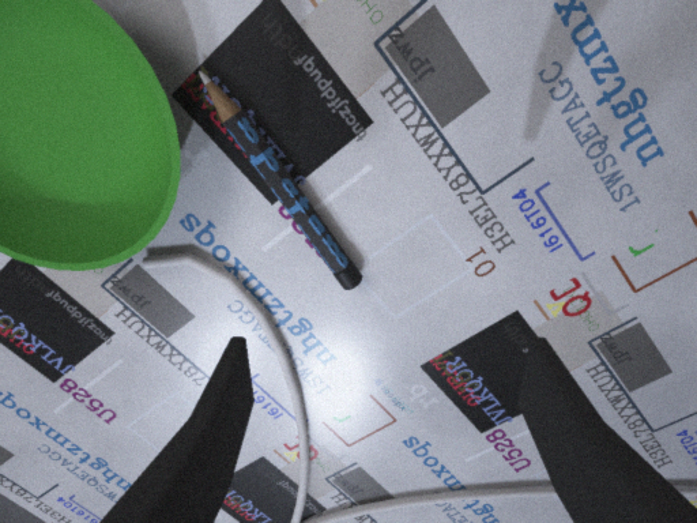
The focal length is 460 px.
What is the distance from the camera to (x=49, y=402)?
235mm

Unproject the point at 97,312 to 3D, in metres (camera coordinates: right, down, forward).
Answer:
(-0.114, 0.023, 0.208)

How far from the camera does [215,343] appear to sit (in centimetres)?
21.2

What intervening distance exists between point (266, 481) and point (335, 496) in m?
0.039

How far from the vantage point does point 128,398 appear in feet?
0.757

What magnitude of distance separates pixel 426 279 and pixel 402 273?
0.011 meters

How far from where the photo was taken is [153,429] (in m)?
0.240

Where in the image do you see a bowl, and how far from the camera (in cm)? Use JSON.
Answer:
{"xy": [79, 138], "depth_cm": 16.8}

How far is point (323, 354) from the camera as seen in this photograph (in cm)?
21.1

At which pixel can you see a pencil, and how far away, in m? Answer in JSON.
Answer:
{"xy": [283, 185], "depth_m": 0.167}

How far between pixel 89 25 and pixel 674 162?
0.664ft

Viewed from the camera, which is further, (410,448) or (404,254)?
(410,448)

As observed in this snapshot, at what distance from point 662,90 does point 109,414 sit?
0.279 metres

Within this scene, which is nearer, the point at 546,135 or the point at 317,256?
the point at 546,135

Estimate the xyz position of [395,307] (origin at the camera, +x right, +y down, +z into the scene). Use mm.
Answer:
(20, 20, 197)

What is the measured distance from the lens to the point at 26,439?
0.249 m

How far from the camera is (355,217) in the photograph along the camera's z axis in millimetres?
180

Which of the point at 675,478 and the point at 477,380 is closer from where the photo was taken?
the point at 477,380

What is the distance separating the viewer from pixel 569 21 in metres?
0.146
